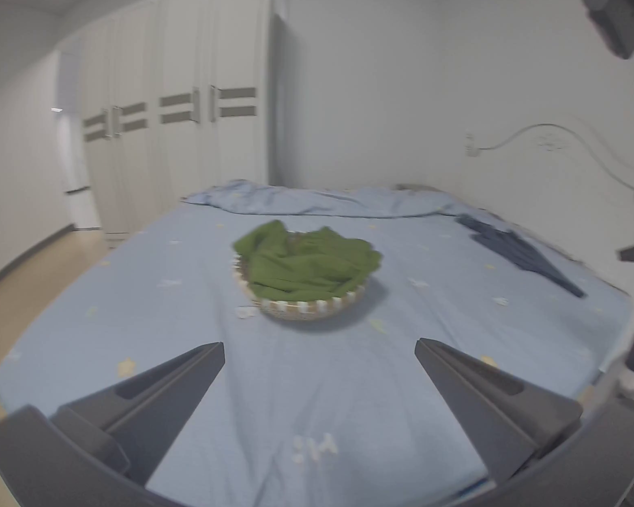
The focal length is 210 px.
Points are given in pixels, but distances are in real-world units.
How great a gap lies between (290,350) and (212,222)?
0.690 metres

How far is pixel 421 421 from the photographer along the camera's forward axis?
0.213m

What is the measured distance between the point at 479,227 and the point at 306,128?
1.533m

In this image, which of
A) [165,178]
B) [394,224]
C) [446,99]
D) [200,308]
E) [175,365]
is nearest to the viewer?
[175,365]

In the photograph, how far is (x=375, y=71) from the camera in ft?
4.684

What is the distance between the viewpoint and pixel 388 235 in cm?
75.8

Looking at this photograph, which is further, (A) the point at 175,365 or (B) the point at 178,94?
(B) the point at 178,94

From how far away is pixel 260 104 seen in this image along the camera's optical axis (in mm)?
1106

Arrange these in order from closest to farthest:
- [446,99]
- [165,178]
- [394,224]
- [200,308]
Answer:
[200,308]
[394,224]
[165,178]
[446,99]

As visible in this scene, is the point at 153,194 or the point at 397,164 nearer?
the point at 153,194

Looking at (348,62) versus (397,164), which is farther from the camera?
(397,164)

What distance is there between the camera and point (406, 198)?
41.44 inches

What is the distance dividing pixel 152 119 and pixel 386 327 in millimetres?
1765

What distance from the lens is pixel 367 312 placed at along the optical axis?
15.95 inches

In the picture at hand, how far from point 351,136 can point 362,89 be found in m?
0.448

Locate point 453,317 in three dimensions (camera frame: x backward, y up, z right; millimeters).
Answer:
(-385, -137, 287)

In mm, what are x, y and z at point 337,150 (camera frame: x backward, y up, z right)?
(-1761, 937, 186)

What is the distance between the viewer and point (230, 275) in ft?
1.614

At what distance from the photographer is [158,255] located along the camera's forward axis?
0.553 meters

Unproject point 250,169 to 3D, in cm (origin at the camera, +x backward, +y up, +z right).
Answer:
(-130.8, 56.7, -45.0)

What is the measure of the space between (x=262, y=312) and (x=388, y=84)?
210.6cm

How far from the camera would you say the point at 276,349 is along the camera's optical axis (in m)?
0.320

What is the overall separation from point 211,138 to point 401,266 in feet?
4.477
